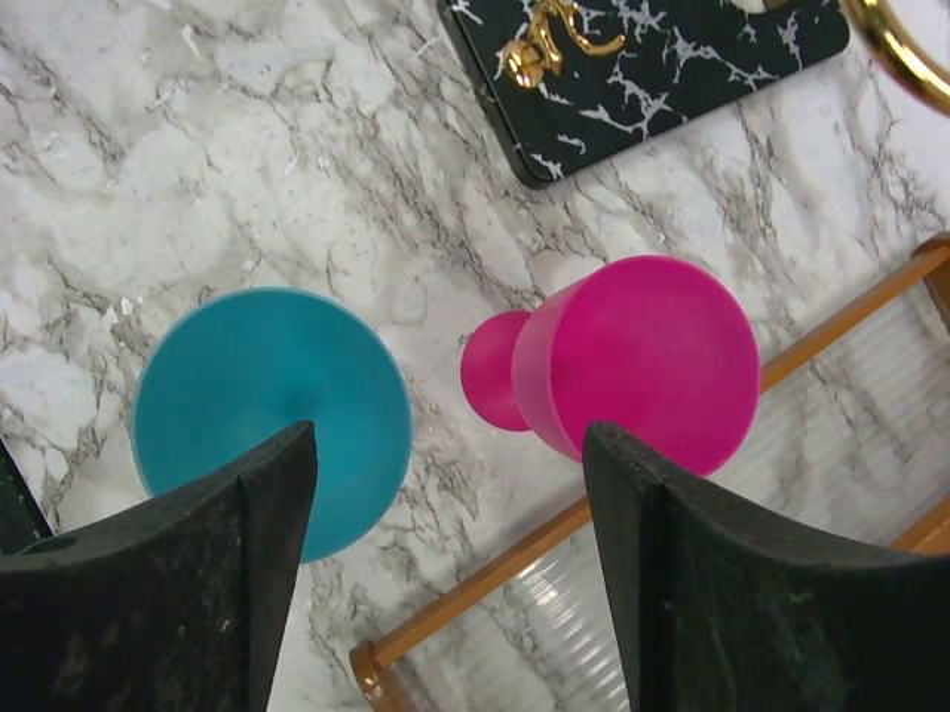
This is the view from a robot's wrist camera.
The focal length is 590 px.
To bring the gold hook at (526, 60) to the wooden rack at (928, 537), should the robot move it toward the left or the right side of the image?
Right.
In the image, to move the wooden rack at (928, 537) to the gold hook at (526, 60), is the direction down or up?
Up.
